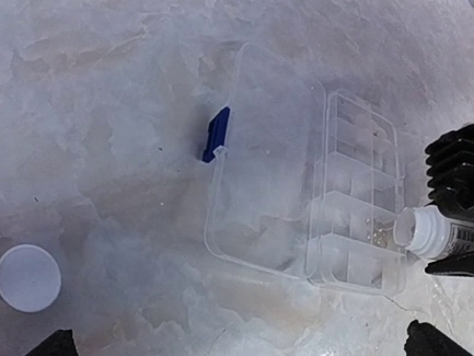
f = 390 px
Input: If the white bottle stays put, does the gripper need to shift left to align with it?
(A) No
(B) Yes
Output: A
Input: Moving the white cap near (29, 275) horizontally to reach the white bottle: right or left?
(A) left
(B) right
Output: B
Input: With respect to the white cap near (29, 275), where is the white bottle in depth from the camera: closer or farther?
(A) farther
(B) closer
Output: A
